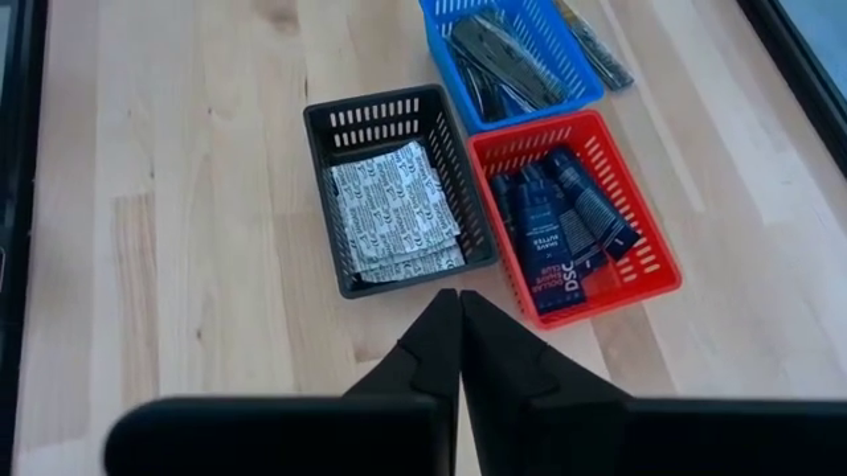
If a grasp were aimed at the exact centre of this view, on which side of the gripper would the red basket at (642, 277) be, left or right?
right
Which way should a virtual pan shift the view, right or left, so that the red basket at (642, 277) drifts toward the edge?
left
